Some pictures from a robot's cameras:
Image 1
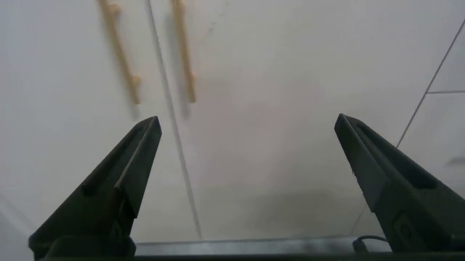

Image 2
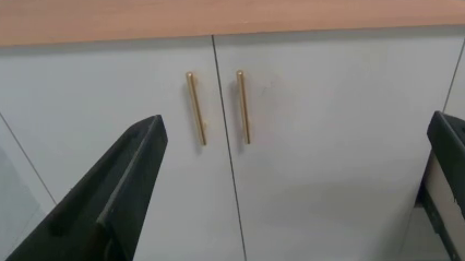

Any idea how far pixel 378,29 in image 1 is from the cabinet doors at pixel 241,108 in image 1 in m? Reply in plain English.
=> Straight-line distance, pixel 378,29 in image 1 to the cabinet doors at pixel 241,108 in image 1: 0.211 metres.
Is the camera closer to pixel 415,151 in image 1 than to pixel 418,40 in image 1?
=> no
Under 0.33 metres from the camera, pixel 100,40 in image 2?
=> no
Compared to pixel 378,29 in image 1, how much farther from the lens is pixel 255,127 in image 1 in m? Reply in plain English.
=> Along the viewing axis, pixel 255,127 in image 1 lies beyond pixel 378,29 in image 1 by 0.092 metres.
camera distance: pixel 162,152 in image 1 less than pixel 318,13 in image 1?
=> no
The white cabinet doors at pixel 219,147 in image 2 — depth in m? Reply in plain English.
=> The image puts the white cabinet doors at pixel 219,147 in image 2 at a depth of 0.710 metres.
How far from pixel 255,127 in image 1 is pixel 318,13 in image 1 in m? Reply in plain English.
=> Measured in 3D, the distance from pixel 318,13 in image 1 to pixel 255,127 in image 1 is 0.187 metres.
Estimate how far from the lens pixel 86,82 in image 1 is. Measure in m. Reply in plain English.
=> The depth of pixel 86,82 in image 1 is 0.322 metres.
